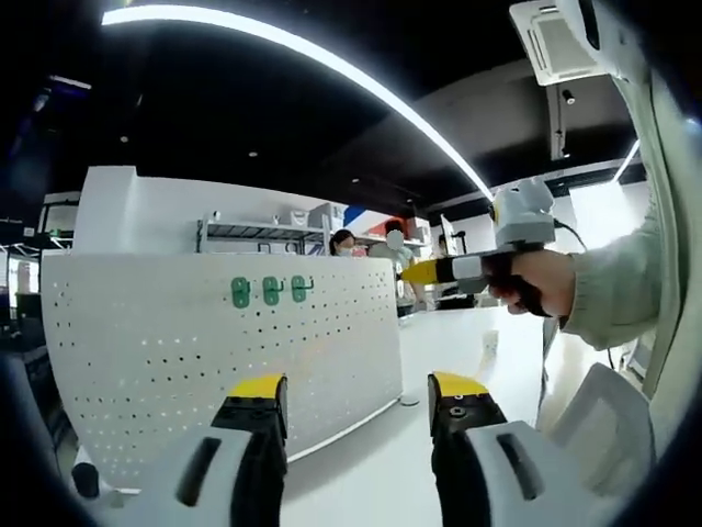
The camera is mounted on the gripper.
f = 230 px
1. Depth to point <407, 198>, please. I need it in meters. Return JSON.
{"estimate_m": 4.646}
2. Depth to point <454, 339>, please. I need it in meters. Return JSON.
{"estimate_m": 1.029}
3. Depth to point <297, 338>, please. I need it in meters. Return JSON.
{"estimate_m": 0.364}
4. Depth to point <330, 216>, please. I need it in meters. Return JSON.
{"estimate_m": 3.142}
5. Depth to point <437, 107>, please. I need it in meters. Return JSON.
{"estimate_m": 2.131}
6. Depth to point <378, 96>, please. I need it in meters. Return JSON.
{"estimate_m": 1.474}
